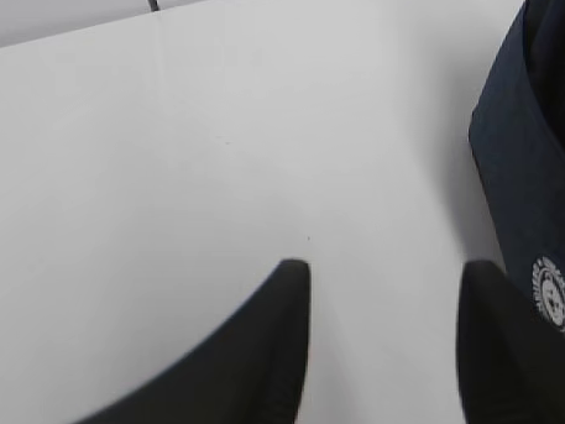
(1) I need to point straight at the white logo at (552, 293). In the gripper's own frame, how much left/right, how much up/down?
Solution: 7.1cm right, 8.0cm down
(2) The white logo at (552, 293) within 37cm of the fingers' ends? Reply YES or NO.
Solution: YES
